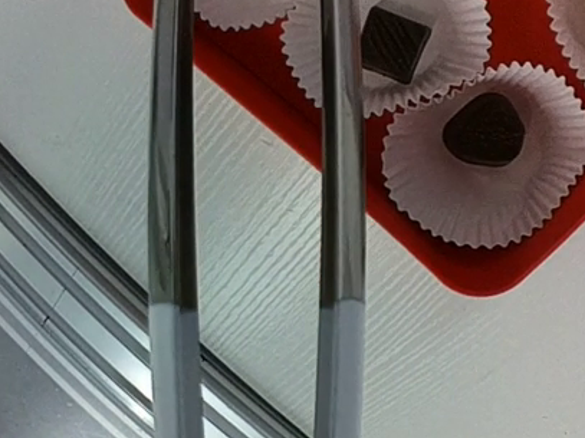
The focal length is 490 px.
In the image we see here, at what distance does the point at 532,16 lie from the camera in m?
0.168

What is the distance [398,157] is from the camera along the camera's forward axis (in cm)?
19.5

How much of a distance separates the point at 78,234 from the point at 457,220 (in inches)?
7.85

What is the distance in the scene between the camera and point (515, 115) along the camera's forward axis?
181 millimetres

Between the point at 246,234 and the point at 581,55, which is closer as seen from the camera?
the point at 581,55

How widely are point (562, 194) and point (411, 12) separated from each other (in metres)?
0.092

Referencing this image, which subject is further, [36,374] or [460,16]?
[36,374]

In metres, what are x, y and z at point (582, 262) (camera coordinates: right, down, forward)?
(0.136, 0.018, 0.204)

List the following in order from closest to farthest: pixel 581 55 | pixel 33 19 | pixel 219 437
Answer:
pixel 581 55 → pixel 33 19 → pixel 219 437

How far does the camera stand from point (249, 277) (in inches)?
9.68

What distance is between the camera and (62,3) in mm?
226

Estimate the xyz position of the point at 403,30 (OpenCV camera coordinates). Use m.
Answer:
(0.045, -0.075, 0.185)

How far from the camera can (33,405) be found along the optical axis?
0.996 ft

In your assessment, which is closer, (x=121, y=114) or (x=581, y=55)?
(x=581, y=55)

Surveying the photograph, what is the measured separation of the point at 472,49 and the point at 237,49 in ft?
0.325

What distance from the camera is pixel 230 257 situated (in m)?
0.245

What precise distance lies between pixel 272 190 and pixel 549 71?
132mm

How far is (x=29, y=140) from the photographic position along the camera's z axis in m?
0.255

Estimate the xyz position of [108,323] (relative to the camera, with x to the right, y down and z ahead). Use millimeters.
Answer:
(-104, 59, 263)

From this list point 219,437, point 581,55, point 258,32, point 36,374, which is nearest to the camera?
point 581,55

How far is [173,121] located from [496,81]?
15.5 centimetres

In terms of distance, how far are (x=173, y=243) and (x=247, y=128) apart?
0.172 meters

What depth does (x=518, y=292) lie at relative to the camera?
21.5 cm
